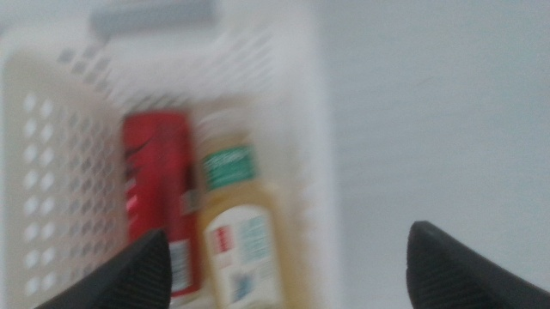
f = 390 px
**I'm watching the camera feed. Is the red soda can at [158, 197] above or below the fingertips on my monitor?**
above

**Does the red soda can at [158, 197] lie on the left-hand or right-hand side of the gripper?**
left

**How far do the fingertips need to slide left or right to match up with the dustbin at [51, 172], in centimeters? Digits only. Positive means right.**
-14.8

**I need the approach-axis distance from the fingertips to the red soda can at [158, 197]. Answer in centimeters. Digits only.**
14.4

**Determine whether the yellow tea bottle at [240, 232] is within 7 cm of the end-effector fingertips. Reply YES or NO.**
NO

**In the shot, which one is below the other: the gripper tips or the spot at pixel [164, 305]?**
the spot at pixel [164, 305]

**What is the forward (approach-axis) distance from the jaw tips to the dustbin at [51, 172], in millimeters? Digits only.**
132

